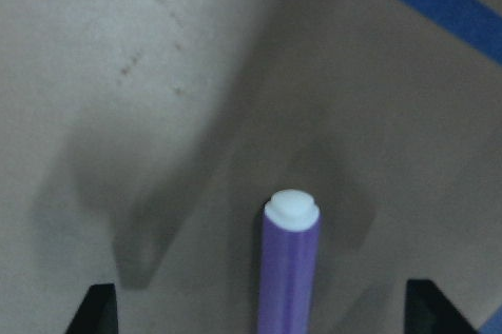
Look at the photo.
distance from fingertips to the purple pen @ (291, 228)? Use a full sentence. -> Right now, the purple pen @ (291, 228) is 3.8 cm from the gripper tips.
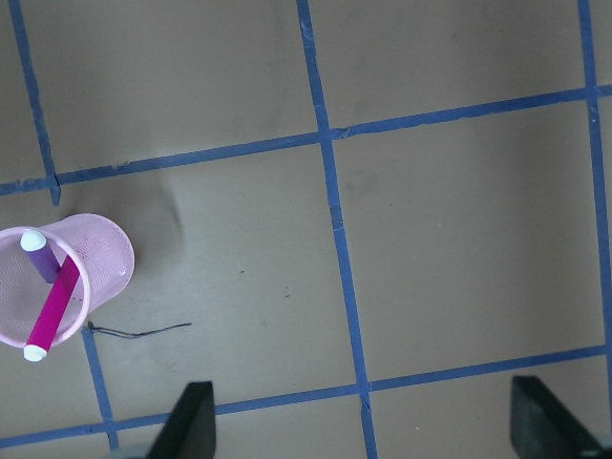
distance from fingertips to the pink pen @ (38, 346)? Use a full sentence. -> Right now, the pink pen @ (38, 346) is 26.5 cm from the gripper tips.
